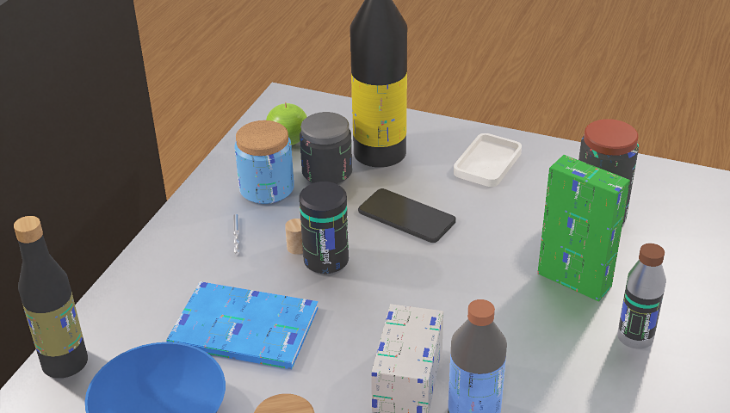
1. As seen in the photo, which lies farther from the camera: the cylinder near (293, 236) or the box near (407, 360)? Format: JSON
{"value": "cylinder"}
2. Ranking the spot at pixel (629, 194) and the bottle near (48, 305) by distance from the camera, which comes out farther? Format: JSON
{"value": "spot at pixel (629, 194)"}
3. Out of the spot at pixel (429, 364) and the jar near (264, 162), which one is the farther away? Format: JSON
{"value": "jar near (264, 162)"}
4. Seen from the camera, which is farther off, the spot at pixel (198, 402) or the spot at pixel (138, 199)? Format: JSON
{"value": "spot at pixel (138, 199)"}
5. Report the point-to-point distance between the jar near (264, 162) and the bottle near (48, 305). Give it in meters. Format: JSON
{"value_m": 0.43}
